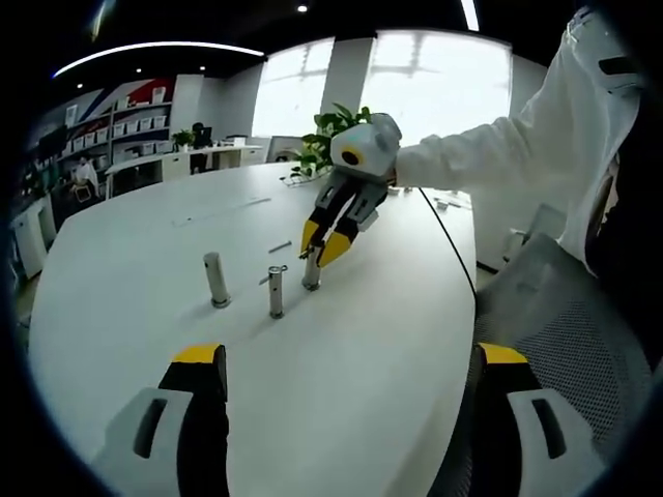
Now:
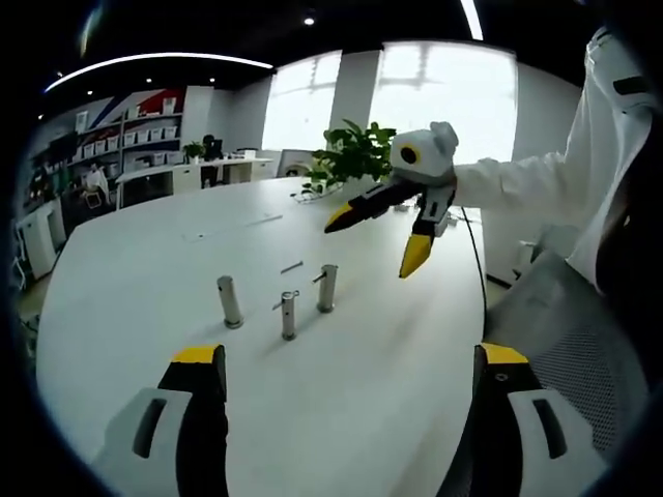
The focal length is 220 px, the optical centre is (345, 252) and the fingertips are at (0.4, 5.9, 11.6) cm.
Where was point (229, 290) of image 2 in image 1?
[216, 268]
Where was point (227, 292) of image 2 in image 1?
[214, 270]
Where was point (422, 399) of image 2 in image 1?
[414, 380]
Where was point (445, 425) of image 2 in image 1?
[439, 408]
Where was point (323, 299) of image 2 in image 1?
[310, 276]
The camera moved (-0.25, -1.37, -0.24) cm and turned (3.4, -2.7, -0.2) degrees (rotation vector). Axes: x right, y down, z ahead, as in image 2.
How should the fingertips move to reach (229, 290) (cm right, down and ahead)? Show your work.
In image 1: (216, 268)
Lens distortion: too large to triangulate
Depth ≈ 21.7 cm
Right of the camera ≈ -12.9 cm
Down from the camera ≈ 4.3 cm
From the fingertips = (right, down, depth) - fingertips = (-12.9, 4.3, 21.7) - (0.4, 5.9, 11.6) = (-13.3, -1.6, 10.1) cm
If I closed now, would that point be between the fingertips? no
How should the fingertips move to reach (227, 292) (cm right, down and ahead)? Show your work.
In image 1: (214, 270)
Lens distortion: too large to triangulate
Depth ≈ 21.5 cm
Right of the camera ≈ -13.1 cm
Down from the camera ≈ 4.4 cm
From the fingertips = (right, down, depth) - fingertips = (-13.1, 4.4, 21.5) - (0.4, 5.9, 11.6) = (-13.5, -1.5, 9.9) cm
If I closed now, would that point be between the fingertips? no
